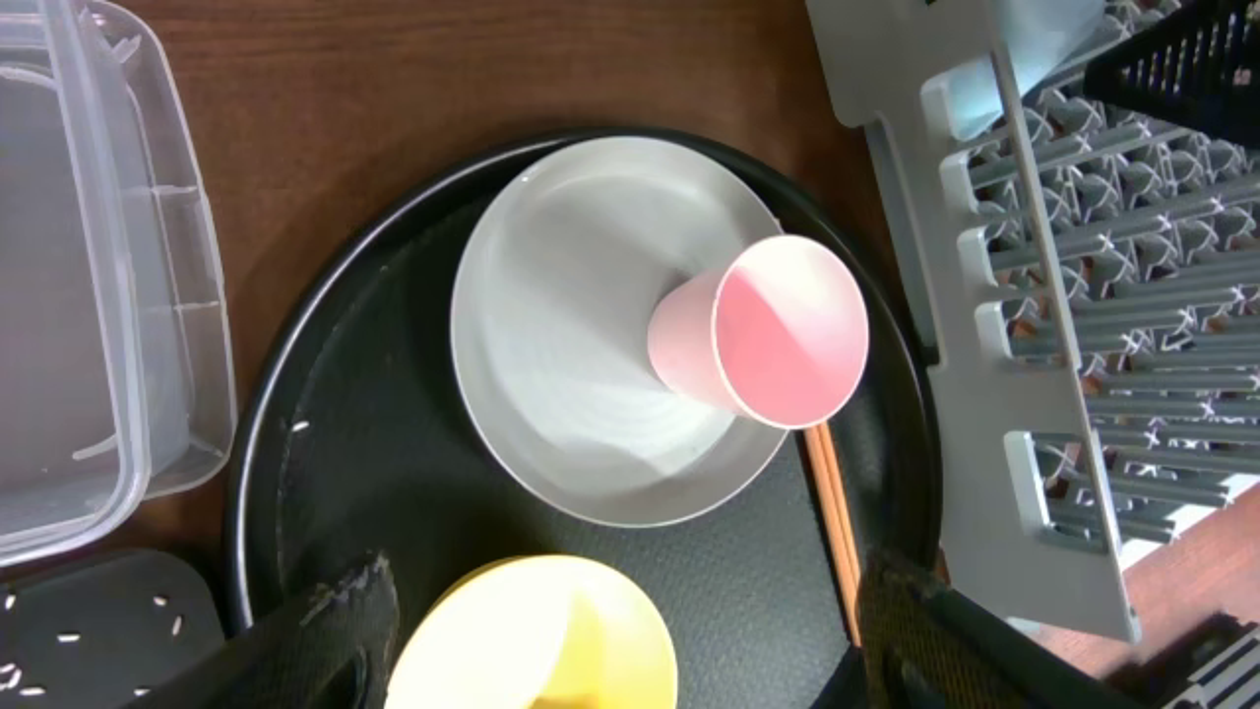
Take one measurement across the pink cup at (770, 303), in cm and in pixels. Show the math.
Real span ≈ 7.4 cm
Opposite edges: (734, 410), (794, 237)
Span in pixels = sqrt((794 - 734)^2 + (410 - 237)^2) = 183 px
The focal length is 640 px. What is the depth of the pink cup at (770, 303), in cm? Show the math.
Distance = focal length * real span / span in pixels = 640 * 7.4 / 183 = 25.9 cm
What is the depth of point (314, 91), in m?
0.28
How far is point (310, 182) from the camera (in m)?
0.28
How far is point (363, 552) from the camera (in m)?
0.28
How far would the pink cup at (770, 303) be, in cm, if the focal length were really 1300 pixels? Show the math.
Distance = focal length * real span / span in pixels = 1300 * 7.4 / 183 = 52.6 cm
